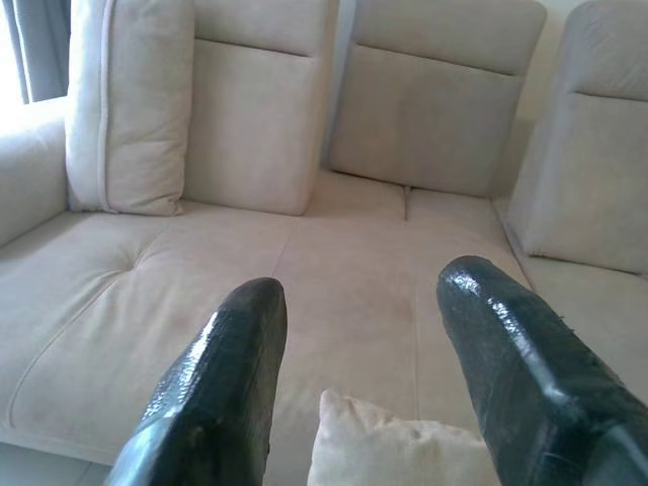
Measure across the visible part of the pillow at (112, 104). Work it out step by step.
Real size ≈ 24.8 cm
Edges: (69, 102), (189, 108)
Size in the image = √((189 - 69)² + (108 - 102)²) = 120 px
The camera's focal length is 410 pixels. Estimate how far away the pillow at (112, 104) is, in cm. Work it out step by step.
Distance from the camera = focal length × real size / size in the image = 410 × 24.8 / 120 = 84.7 cm
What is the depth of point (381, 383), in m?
0.607
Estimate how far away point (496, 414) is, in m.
0.071
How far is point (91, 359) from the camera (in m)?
0.613
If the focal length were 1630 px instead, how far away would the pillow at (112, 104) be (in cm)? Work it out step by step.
Distance from the camera = focal length × real size / size in the image = 1630 × 24.8 / 120 = 336.9 cm
